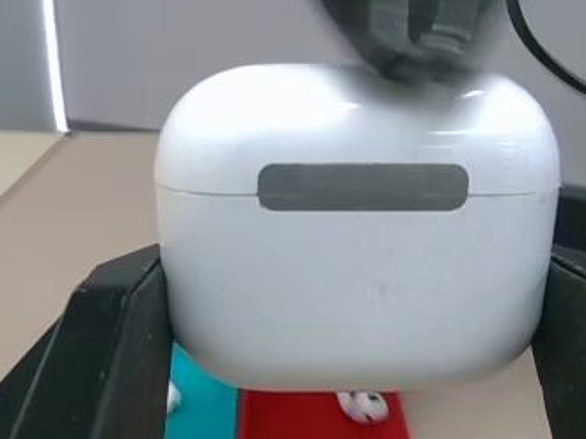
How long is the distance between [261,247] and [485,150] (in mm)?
28

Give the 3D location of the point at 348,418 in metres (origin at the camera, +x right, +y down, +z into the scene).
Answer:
(0.024, 0.088, 0.308)

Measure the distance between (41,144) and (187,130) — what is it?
26.16 inches

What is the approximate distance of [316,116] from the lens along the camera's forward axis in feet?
0.269

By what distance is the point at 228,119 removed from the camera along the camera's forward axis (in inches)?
3.25

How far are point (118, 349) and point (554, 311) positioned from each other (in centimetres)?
5.5

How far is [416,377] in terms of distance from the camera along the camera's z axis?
91mm

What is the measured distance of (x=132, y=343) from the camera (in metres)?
0.077

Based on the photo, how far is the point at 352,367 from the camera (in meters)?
0.089

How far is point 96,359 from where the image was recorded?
6.9cm

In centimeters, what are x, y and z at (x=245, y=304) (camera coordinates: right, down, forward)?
(-0.6, 1.1, 8.7)

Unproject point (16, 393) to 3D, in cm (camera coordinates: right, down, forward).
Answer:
(-2.6, 1.7, 6.5)

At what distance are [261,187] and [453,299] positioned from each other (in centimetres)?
2.7

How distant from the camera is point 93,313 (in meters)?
0.078

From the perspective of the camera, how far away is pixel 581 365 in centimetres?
8.2

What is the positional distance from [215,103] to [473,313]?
0.041 m

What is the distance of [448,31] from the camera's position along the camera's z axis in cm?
7.9

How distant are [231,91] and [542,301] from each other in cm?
4.8
